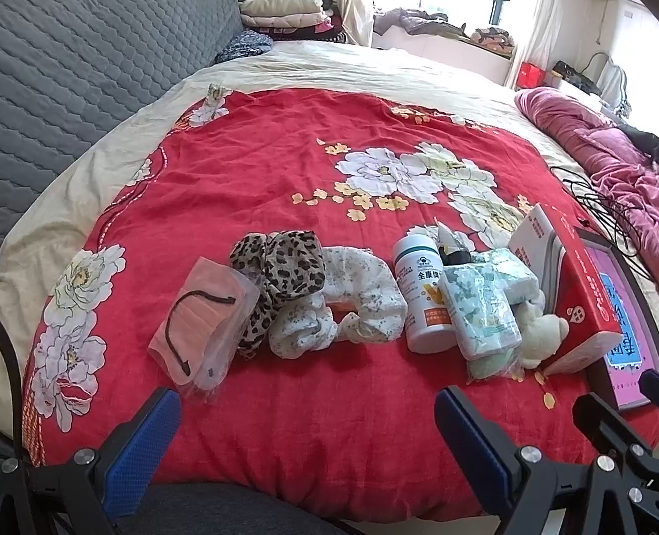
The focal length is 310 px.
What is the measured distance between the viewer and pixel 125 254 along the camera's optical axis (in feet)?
0.953

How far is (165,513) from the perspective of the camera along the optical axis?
5.11 inches

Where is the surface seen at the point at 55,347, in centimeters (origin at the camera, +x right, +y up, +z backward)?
(-26.0, -6.7, -20.0)

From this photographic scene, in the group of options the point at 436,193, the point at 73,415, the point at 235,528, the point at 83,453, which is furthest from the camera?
the point at 436,193

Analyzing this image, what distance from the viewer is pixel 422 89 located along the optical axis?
0.893 meters

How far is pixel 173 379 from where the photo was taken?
19.5 centimetres

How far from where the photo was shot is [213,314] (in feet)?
0.677

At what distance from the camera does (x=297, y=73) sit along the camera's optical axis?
0.855m

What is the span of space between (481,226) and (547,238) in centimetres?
10.8

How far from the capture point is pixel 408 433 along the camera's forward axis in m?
0.207

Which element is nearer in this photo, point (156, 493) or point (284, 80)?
point (156, 493)

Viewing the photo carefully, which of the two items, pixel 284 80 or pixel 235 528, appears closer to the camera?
pixel 235 528

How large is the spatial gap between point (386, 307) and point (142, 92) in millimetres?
872

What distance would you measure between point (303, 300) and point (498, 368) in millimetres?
179

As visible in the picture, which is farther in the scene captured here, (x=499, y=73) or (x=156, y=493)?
(x=499, y=73)

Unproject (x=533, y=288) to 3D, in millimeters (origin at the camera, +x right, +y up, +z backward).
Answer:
(195, -15, -249)

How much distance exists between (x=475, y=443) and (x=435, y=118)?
73.7 cm

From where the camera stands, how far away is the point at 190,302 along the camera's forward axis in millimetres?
226

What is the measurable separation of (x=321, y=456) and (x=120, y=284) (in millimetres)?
250

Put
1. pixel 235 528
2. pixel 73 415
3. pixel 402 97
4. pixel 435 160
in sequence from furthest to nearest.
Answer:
pixel 402 97
pixel 435 160
pixel 73 415
pixel 235 528

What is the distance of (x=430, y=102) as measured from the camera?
0.788 meters

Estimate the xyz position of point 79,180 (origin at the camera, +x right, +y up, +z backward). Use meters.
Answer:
(-0.417, 0.164, -0.384)

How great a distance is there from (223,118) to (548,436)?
27.66 inches
